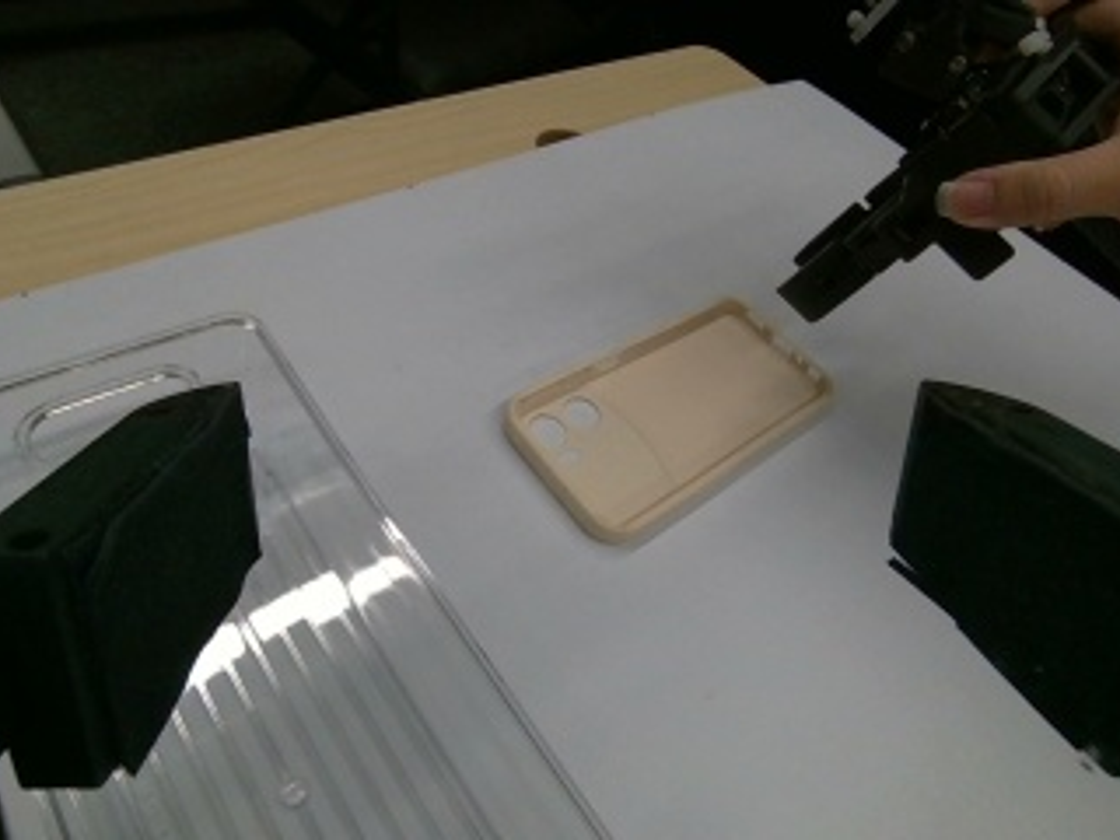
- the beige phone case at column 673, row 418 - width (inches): 3
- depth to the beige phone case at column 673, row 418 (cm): 36
